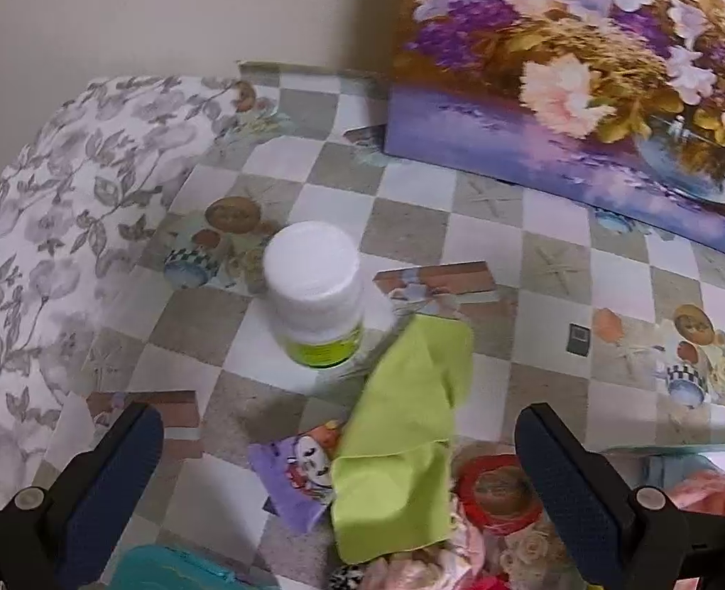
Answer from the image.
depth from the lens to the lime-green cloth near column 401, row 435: 24.9 centimeters
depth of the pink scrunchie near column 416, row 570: 19.1 centimeters
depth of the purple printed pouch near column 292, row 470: 23.0 centimeters
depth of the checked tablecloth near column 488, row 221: 36.5 centimeters
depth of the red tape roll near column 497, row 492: 25.7 centimeters
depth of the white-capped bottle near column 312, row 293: 21.4 centimeters
